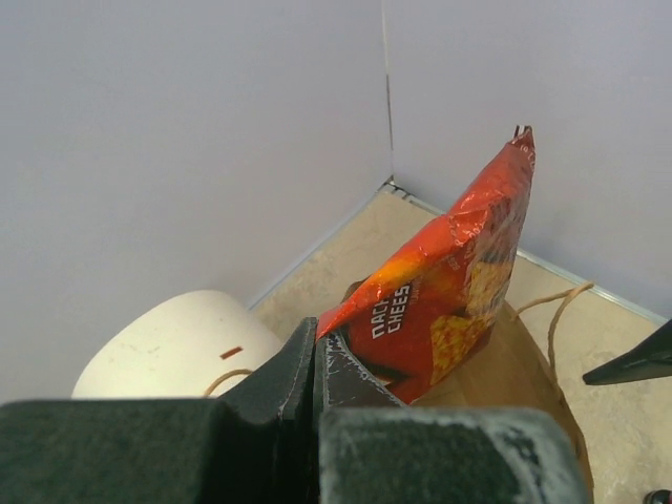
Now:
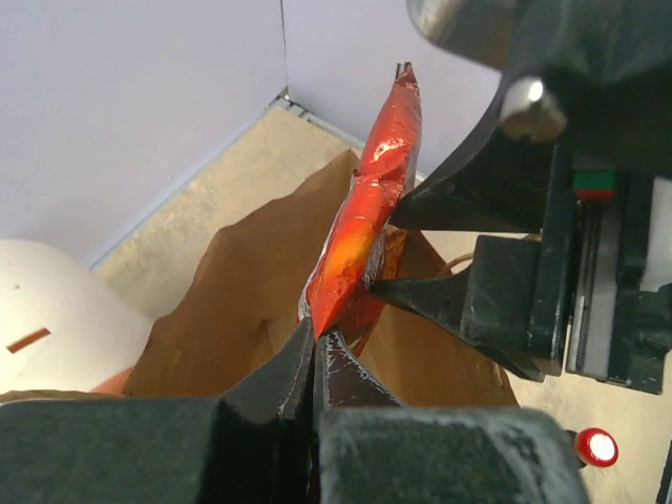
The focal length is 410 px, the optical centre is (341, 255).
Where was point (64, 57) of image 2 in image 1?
[245, 169]
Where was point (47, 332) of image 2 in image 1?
[239, 349]
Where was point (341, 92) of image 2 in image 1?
[439, 178]
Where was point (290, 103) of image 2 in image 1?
[395, 188]
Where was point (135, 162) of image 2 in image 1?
[278, 238]
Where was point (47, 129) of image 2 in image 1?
[228, 217]
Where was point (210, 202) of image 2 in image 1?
[330, 268]
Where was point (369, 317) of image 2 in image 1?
moved
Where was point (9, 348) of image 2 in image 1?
[221, 356]
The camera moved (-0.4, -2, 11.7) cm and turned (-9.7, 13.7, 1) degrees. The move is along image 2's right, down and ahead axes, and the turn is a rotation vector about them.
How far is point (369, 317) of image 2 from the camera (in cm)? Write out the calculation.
In image 1: it moved, so can't triangulate
Estimated depth ~ 17.0 cm
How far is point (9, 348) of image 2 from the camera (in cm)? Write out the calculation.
In image 1: (221, 356)
Lens distortion: small
With the camera's turn undone = (221, 356) rotated by (9.7, -13.7, -1) degrees = (111, 294)
Parallax in x = 111 - 9 = 102 px
Pixels from centre = 111 - 341 = -230 px
Depth = (focal length * move right - pixels from centre * move ahead) / parallax = (410 * (-0.4) - (-230) * 11.7) / 102 = (-164 - (-2691)) / 102 = 2527 / 102 = 24.8 cm
